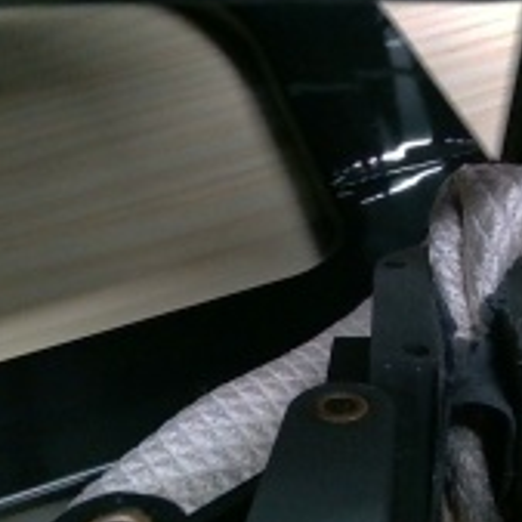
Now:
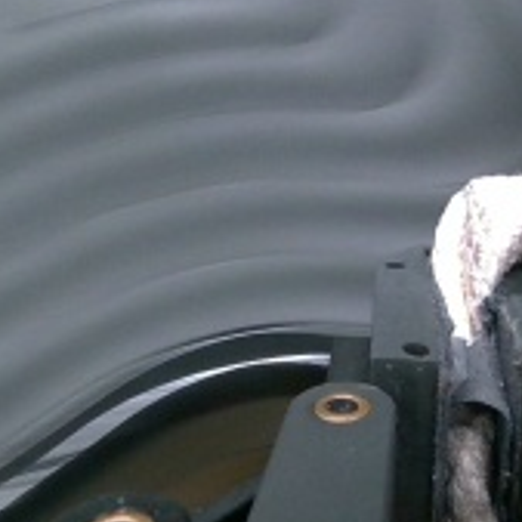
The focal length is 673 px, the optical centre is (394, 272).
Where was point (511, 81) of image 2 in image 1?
out of view
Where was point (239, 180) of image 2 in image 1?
out of view
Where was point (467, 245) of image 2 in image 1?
moved
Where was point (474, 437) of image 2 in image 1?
moved
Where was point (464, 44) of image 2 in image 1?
out of view
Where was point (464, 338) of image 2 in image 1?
moved
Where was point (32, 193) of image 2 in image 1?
out of view
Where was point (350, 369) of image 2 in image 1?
on the gripper
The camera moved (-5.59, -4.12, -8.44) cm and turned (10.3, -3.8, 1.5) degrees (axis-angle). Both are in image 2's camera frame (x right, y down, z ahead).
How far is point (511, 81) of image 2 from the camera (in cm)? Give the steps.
Match in image 1: out of view, so can't triangulate
Estimated depth ~ 16.9 cm
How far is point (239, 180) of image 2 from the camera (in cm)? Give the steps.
Match in image 1: out of view, so can't triangulate
Estimated depth ~ 14.9 cm
